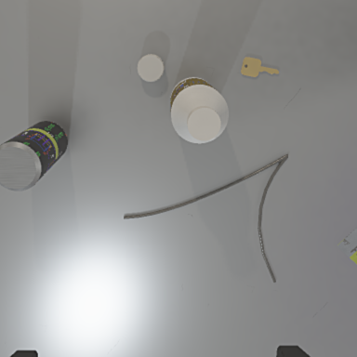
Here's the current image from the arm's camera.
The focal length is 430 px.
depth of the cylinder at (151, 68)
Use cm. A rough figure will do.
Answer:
~52 centimeters.
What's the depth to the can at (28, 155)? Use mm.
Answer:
~432 millimeters.
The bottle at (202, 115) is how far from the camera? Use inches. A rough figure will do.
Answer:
~15 inches.
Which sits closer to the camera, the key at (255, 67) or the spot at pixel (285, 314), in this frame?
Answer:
The key at (255, 67).
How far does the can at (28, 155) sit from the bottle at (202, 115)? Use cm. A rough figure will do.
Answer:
~18 centimeters.
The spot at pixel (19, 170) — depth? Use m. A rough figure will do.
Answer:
~0.44 meters.
